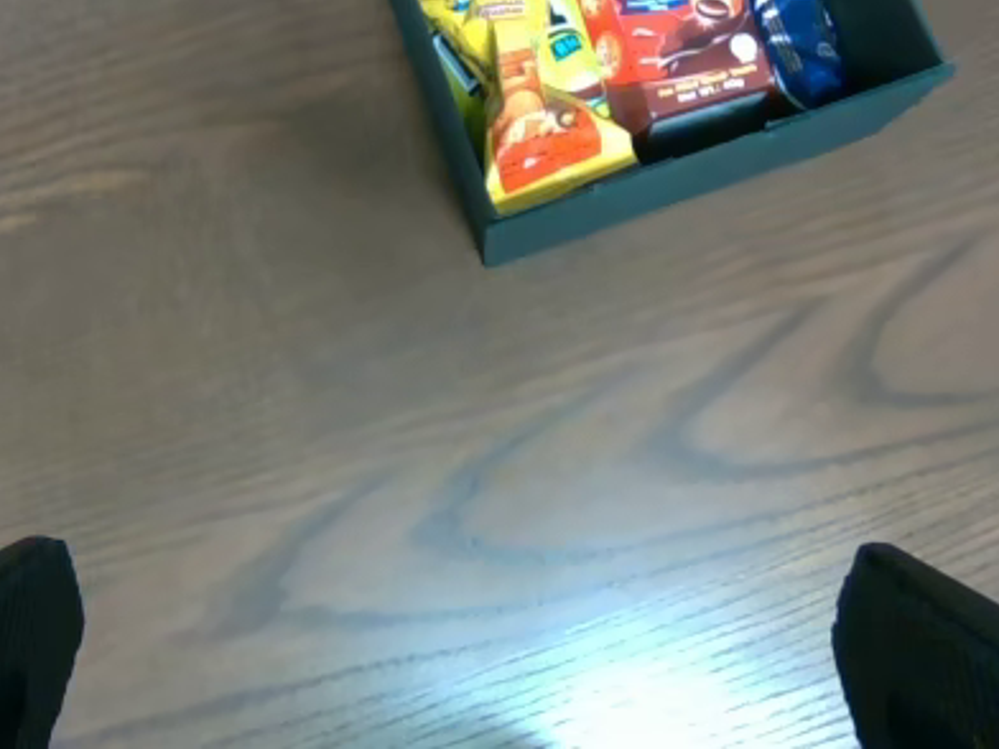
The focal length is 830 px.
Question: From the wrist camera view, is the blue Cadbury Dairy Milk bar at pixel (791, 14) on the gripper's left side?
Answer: Nope

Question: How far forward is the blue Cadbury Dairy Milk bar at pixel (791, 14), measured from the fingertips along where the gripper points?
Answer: Close to 12.9in.

